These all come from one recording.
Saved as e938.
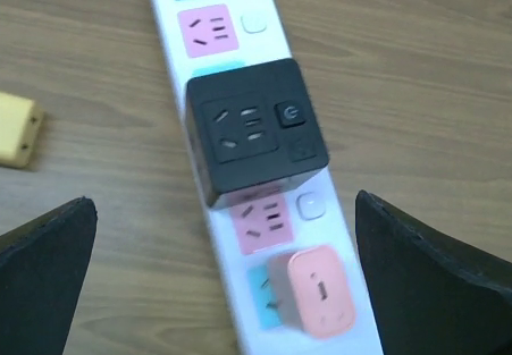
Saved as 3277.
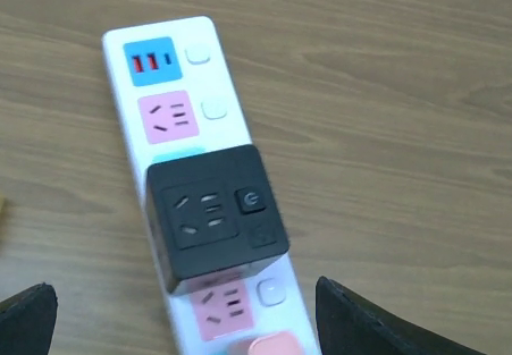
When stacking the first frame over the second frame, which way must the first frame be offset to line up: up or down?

down

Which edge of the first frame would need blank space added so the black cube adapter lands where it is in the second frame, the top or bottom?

top

